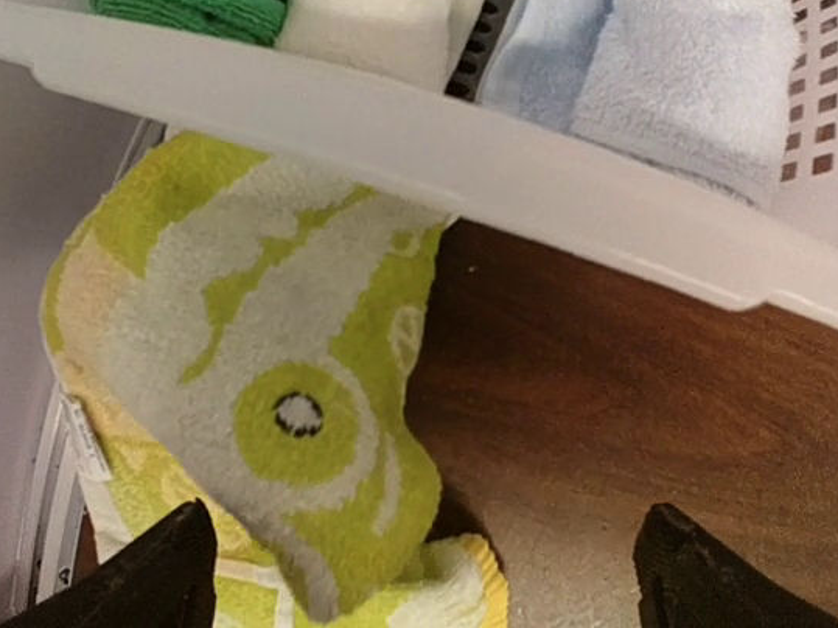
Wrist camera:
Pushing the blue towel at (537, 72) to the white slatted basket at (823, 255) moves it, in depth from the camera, closer
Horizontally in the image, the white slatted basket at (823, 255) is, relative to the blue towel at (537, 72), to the right.
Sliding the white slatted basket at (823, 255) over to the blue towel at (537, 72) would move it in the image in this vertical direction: up.
